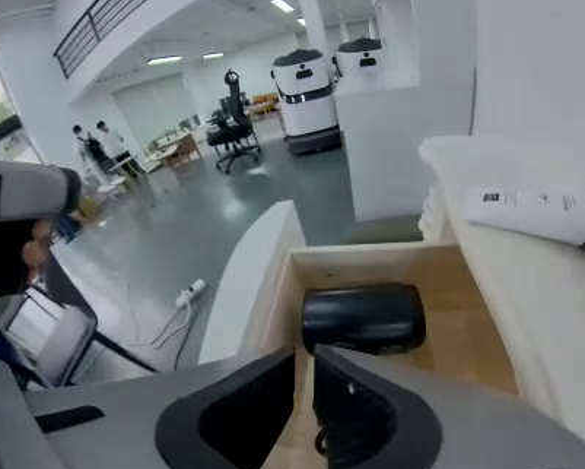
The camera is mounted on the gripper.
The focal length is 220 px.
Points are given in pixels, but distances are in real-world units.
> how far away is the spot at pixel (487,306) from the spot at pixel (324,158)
2.30 m.
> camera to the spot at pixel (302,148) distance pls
2.26 m.
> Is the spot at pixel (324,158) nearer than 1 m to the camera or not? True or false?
False.
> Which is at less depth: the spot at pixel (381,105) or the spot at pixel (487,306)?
The spot at pixel (487,306).
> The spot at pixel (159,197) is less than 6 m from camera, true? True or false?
True.
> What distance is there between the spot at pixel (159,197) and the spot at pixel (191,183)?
0.49 m.
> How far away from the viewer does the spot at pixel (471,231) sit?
0.14 m.
